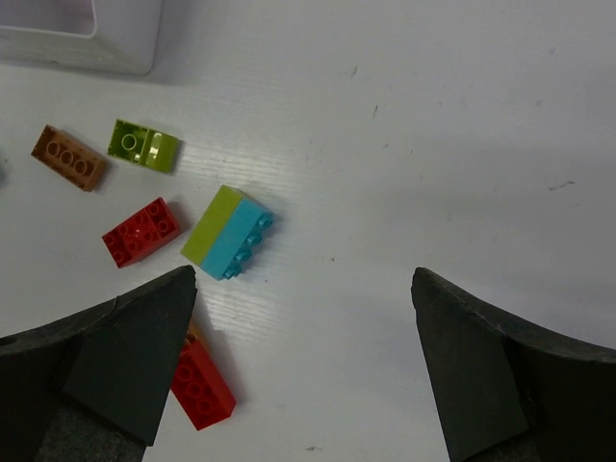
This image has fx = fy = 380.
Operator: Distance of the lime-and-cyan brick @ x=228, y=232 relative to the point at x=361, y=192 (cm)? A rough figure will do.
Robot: Measured point to point, the point at x=361, y=192 and the lime-and-cyan brick @ x=228, y=232 are 11cm apart.
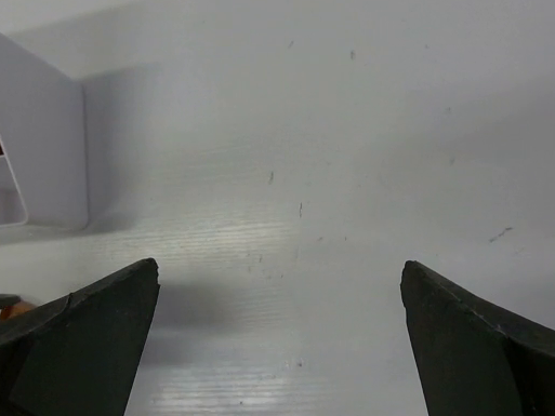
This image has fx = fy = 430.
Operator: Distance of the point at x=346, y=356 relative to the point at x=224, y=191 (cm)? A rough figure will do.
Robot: Measured point to point, the point at x=224, y=191 and the point at x=346, y=356 are 17cm apart.
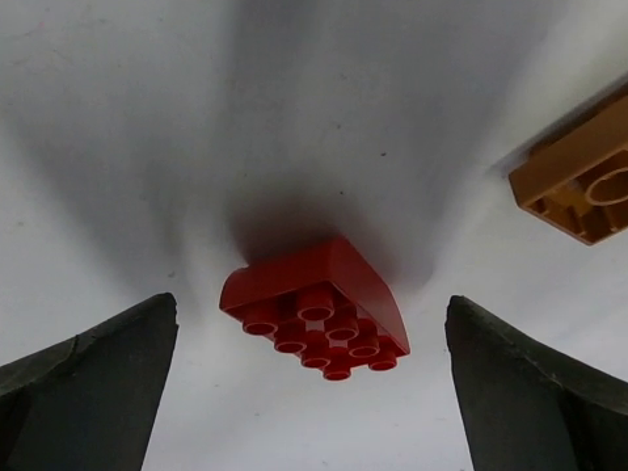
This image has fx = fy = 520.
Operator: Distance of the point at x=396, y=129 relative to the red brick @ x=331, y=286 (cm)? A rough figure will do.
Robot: Measured point to point, the red brick @ x=331, y=286 and the point at x=396, y=129 are 4cm apart.
